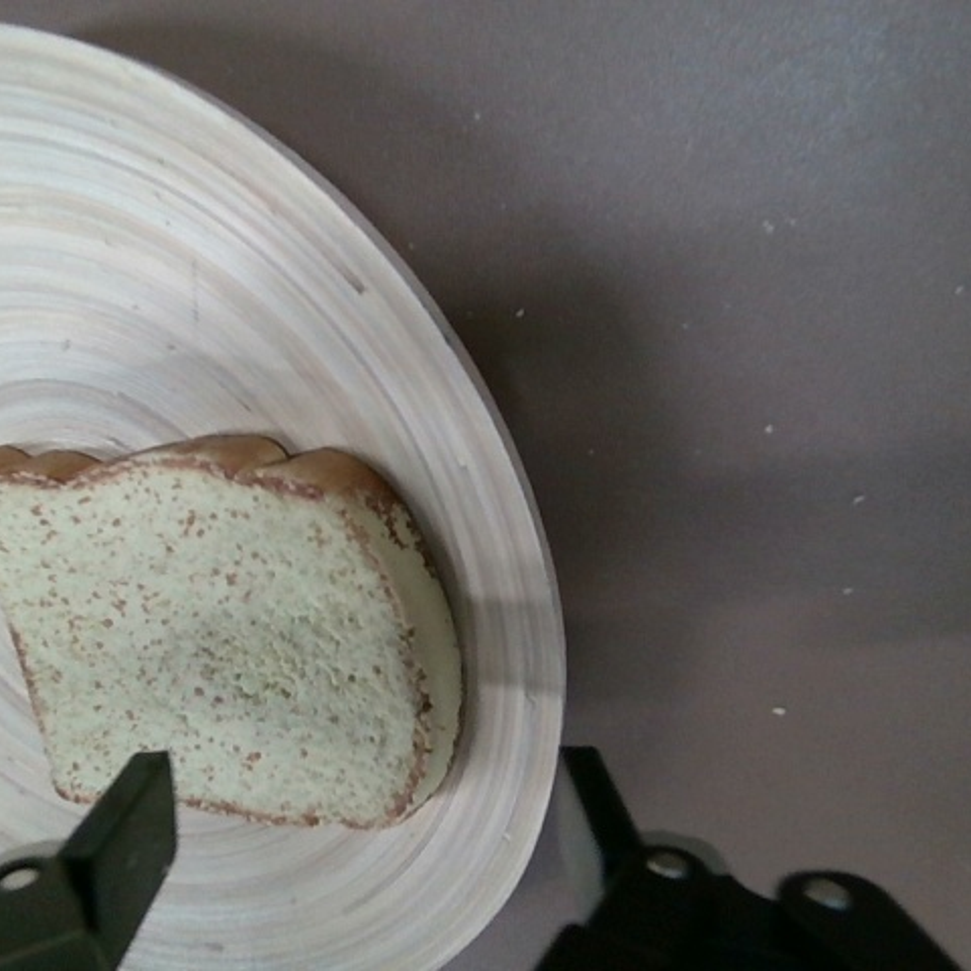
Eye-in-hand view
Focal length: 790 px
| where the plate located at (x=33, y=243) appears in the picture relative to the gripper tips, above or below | above |
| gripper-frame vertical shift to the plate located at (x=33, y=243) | up: 11.7 cm |
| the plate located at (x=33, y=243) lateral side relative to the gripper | left |
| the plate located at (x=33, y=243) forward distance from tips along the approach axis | 4.7 cm |
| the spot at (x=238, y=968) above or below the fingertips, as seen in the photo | below |
